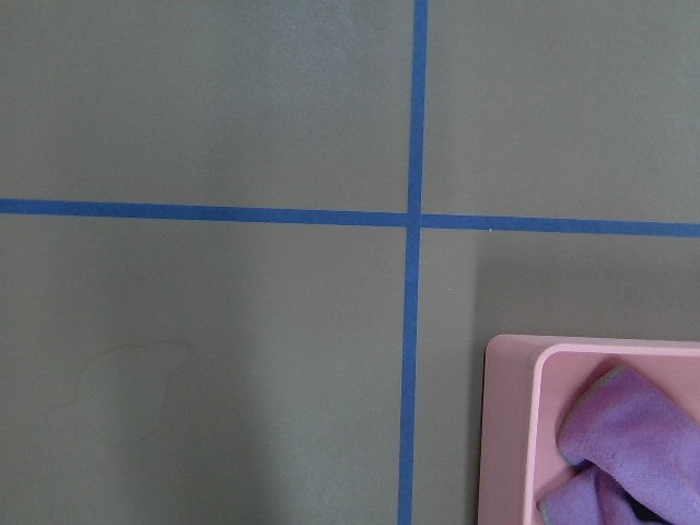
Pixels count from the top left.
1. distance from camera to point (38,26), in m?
0.346
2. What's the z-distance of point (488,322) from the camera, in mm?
371
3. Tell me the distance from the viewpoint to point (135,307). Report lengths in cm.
35.1
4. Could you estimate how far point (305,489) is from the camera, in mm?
360
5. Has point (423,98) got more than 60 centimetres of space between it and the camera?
No.
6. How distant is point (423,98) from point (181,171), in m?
0.180
